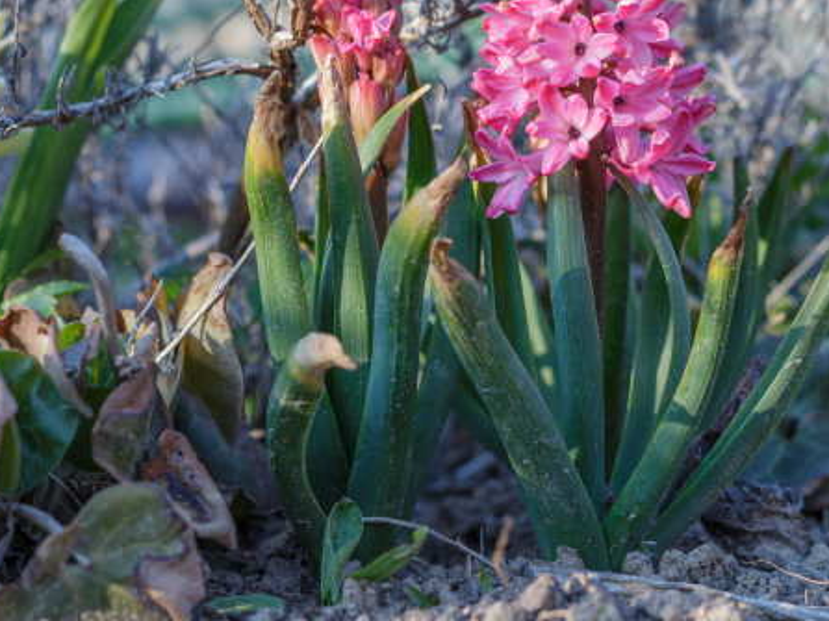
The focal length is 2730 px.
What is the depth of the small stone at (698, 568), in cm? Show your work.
Opposite edges: (660, 557), (737, 571)
True size ≈ 2.9 cm
Size in pixels = √((737 - 660)² + (571 - 557)²) = 78 px
Distance = focal length · true size / size in pixels = 2730 · 2.9 / 78 = 101.5 cm
